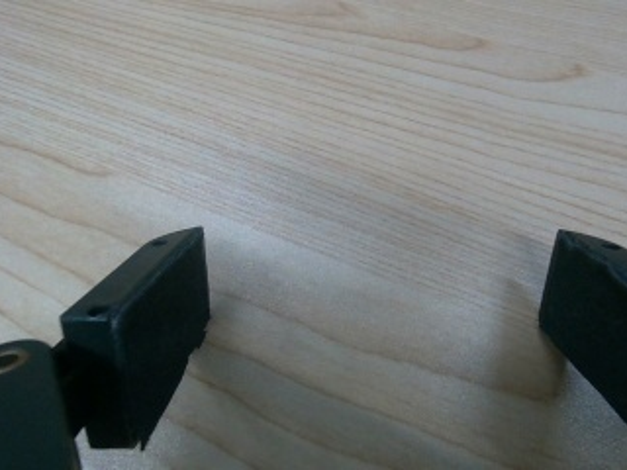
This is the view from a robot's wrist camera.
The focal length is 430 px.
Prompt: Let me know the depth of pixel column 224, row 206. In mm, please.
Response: 117

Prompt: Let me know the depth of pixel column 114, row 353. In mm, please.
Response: 62

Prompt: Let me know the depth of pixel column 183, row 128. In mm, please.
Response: 131

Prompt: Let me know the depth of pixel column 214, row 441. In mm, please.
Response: 90

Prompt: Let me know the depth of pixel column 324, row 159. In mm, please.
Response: 123

